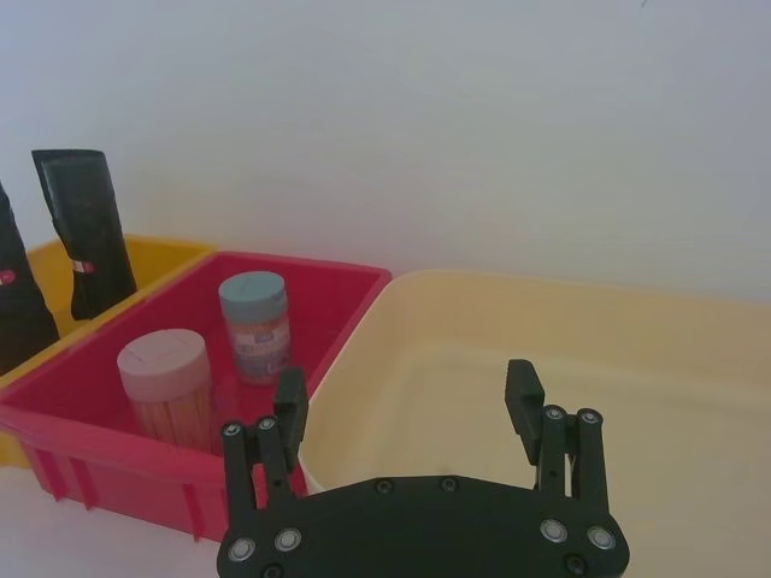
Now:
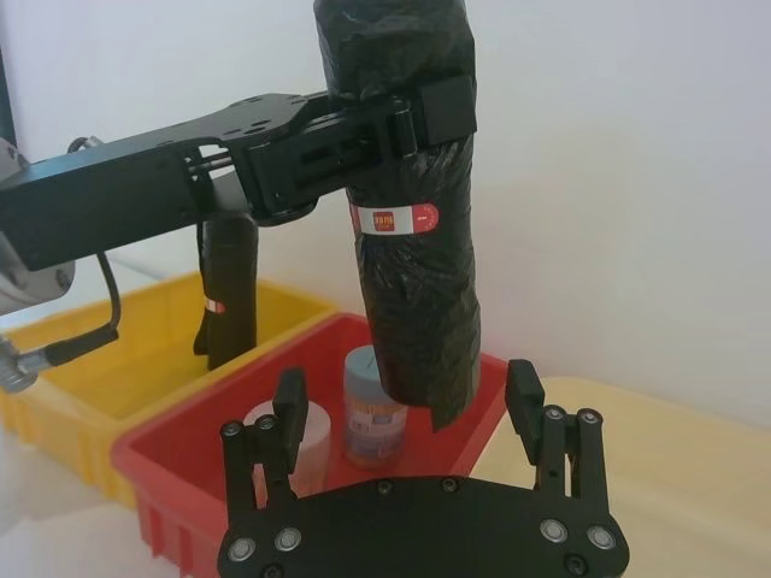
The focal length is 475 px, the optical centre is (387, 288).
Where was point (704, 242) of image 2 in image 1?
[523, 132]
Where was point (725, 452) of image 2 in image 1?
[561, 309]
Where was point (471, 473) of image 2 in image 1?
[339, 361]
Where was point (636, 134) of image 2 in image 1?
[452, 37]
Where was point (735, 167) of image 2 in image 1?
[536, 60]
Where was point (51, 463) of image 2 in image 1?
out of view
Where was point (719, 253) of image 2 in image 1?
[536, 140]
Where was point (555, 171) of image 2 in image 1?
[390, 82]
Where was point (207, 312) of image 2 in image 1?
[76, 273]
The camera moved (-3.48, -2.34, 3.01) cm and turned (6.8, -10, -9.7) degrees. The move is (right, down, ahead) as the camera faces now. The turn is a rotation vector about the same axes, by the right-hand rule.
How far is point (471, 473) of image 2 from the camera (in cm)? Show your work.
Same point in image 1: (339, 361)
Lens distortion: small
Corrected for the turn = (339, 361) rotated by (-6.8, 10, 9.7) degrees = (405, 417)
Parallax in x = 405 − 471 = -66 px
Pixels from centre = 405 − 387 = 18 px
Depth = (focal length × move right − pixels from centre × move ahead) / parallax = (475 × (-3.48) − 18 × 3.01) / (-66) = (-1653 − 54.18) / (-66) = -1707.18 / (-66) = 25.9 cm
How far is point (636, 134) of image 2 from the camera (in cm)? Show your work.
Same point in image 1: (452, 37)
Lens distortion: small
Corrected for the turn = (452, 37) rotated by (-6.8, 10, 9.7) degrees = (571, 116)
Parallax in x = 571 − 636 = -65 px
Pixels from centre = 571 − 387 = 184 px
Depth = (focal length × move right − pixels from centre × move ahead) / parallax = (475 × (-3.48) − 184 × 3.01) / (-65) = (-1653 − 553.84) / (-65) = -2206.84 / (-65) = 34.0 cm
